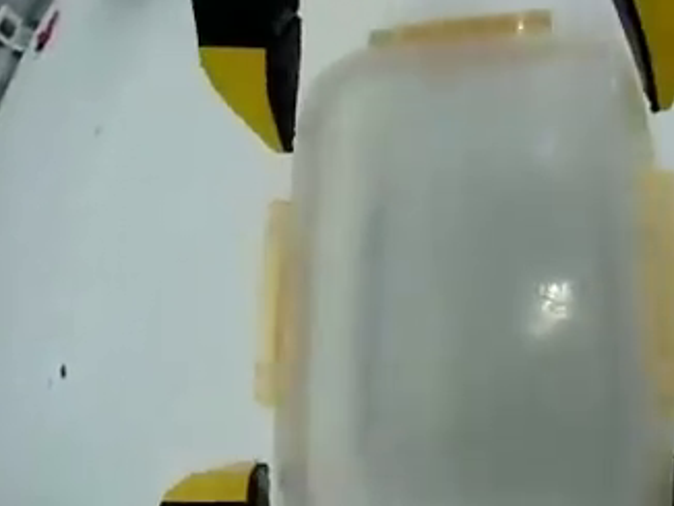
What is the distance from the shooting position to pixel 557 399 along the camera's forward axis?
14.6cm

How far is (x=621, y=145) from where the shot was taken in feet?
0.513

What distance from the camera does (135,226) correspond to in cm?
28.4

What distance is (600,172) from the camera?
15.8 cm

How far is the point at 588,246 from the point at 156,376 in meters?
0.243

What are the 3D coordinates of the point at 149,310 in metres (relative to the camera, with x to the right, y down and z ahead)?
(-0.120, 0.034, 0.257)

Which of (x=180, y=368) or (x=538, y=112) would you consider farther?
(x=180, y=368)

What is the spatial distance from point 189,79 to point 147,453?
25.4 centimetres

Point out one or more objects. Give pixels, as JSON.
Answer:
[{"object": "white table", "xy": [89, 279]}, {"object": "clear plastic container", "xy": [468, 312]}]

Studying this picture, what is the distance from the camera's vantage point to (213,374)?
22.2 cm

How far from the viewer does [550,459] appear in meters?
0.141

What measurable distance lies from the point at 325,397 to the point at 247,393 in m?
0.046

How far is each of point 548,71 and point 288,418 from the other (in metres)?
0.207

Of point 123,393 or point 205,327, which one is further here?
point 123,393

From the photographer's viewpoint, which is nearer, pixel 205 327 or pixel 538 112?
pixel 538 112

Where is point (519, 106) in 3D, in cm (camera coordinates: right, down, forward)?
(8.1, -6.9, 18.2)

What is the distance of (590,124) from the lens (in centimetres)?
16.5

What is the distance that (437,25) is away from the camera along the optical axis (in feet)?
0.707
